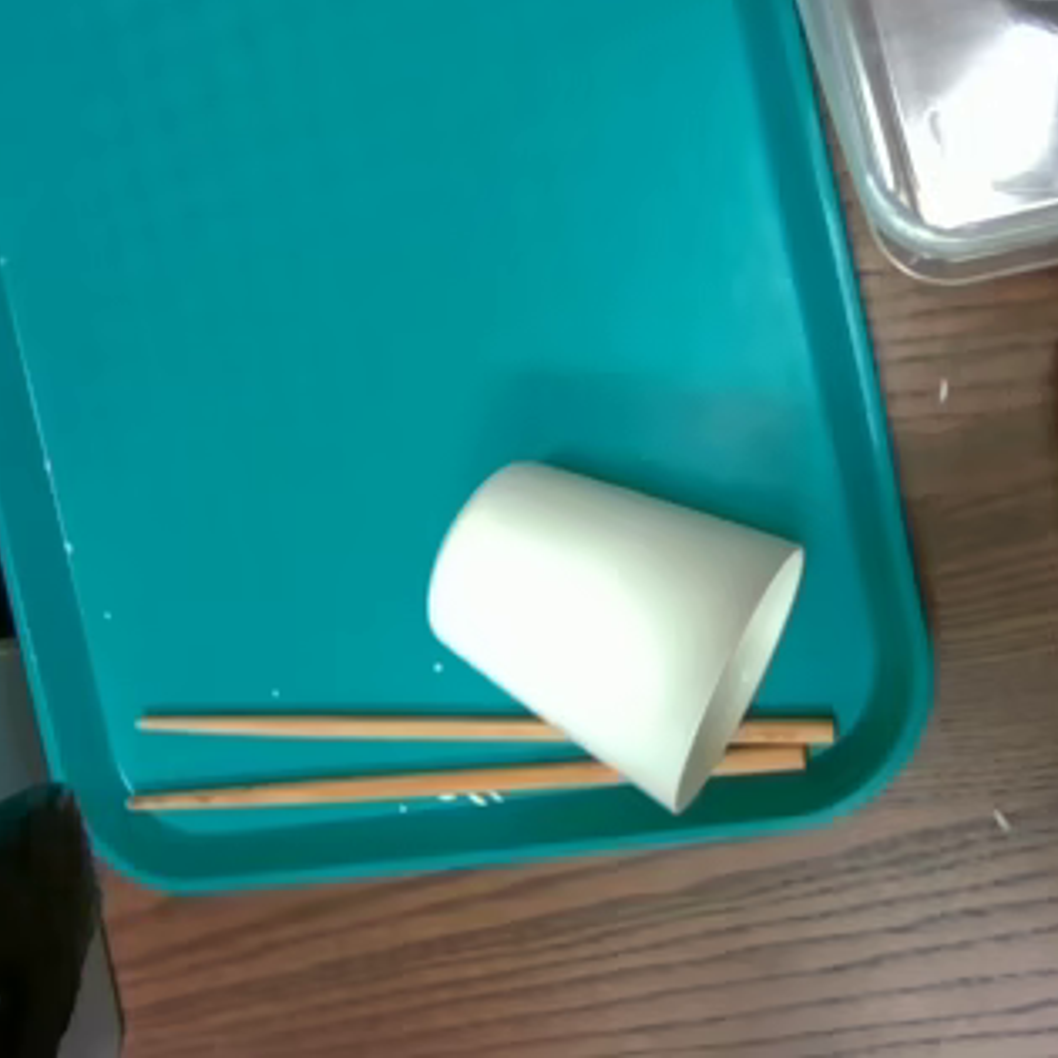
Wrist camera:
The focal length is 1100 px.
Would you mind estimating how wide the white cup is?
The white cup: about 0.063 m.
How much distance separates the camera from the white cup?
The depth is 0.268 m.
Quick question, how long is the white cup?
Estimated 0.098 m.
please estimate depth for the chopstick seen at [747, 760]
About 0.323 m.
